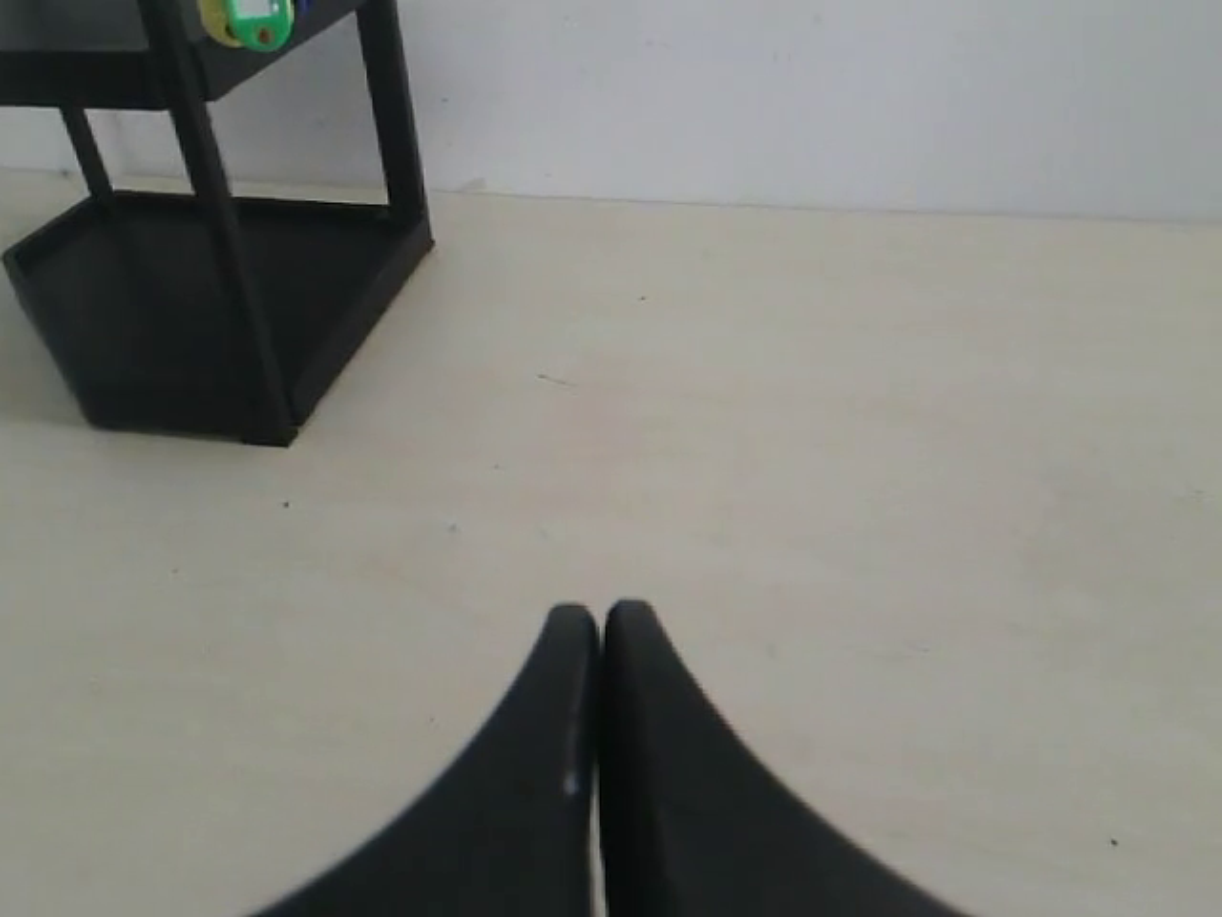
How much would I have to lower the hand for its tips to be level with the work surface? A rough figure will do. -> approx. 173 mm
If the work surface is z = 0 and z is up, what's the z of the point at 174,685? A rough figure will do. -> approx. 0 mm
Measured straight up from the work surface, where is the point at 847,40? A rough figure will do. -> approx. 113 mm
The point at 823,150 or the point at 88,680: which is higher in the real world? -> the point at 823,150
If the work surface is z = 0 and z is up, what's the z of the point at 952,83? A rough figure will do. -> approx. 88 mm
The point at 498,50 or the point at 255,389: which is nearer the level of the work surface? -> the point at 255,389
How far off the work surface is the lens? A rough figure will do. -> approx. 269 mm
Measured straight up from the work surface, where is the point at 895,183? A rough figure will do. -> approx. 21 mm
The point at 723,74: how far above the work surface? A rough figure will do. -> approx. 91 mm
